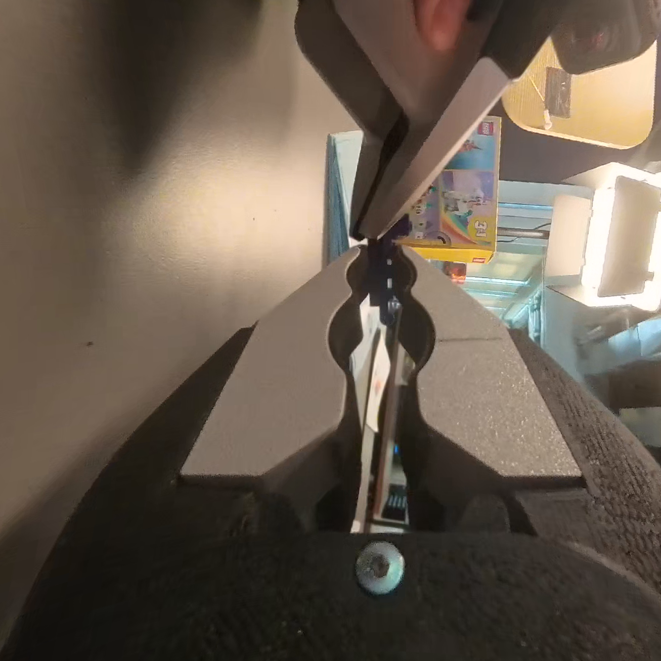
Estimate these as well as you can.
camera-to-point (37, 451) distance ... 84 millimetres.
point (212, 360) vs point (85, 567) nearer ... Point (85, 567).
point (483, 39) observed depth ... 108 millimetres.
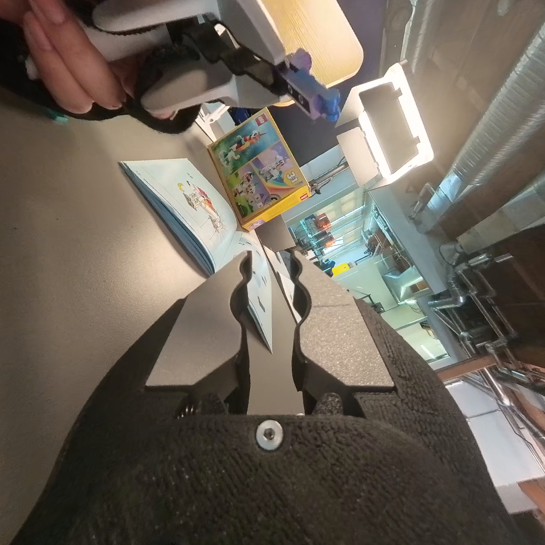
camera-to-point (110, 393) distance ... 62 millimetres.
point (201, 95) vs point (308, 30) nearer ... Point (201, 95).
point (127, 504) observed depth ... 41 millimetres.
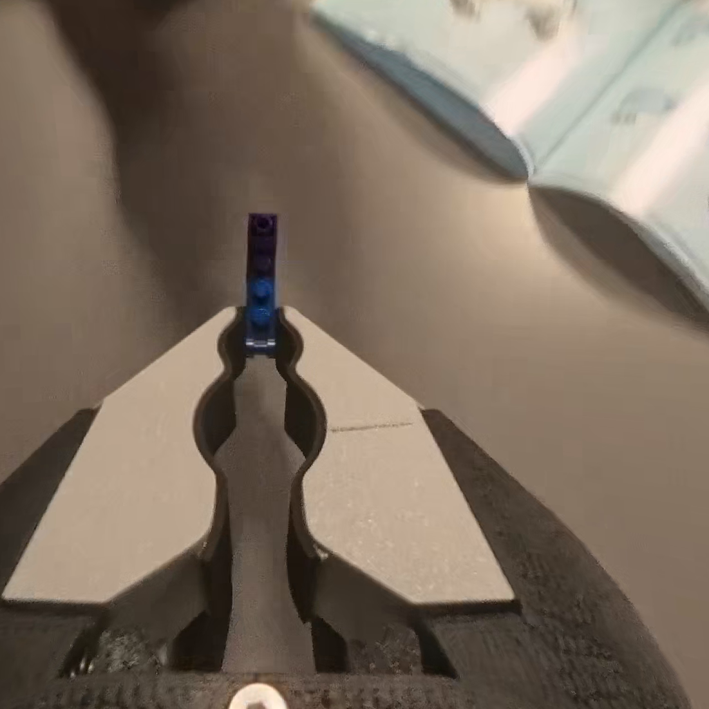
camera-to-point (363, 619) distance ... 70 millimetres.
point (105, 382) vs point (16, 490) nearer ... Point (16, 490).
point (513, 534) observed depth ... 77 millimetres.
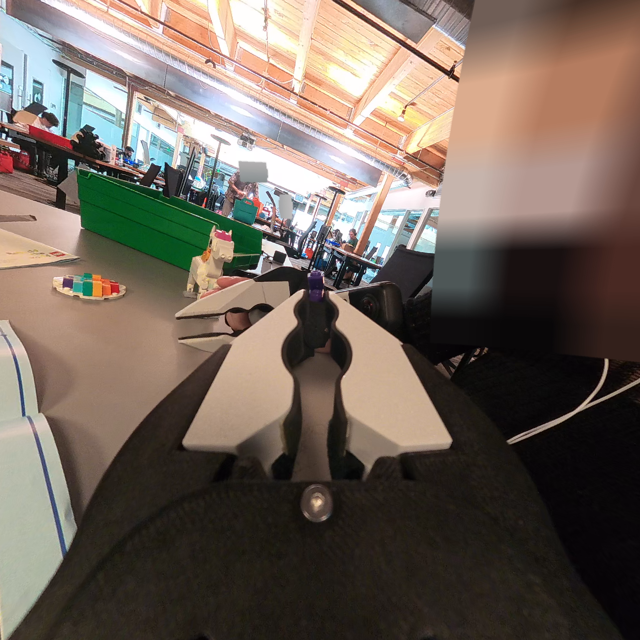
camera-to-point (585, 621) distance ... 40 millimetres.
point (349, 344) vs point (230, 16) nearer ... Point (349, 344).
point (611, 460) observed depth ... 186 millimetres.
